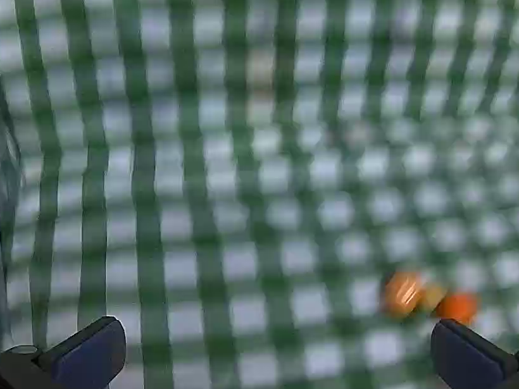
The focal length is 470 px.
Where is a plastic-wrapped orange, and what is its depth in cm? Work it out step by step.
Location: (401, 295)
Edge pixels: (403, 272), (403, 316)
Span in the image = 316 - 272 = 44 px
Physical span: about 4.4 cm
Distance from the camera = focal length * physical span / span in the image = 470 * 4.4 / 44 = 47.0 cm
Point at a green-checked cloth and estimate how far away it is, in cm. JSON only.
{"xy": [264, 53], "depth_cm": 54.7}
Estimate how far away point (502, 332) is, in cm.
45.3
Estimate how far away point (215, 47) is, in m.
0.531
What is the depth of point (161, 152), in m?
0.564
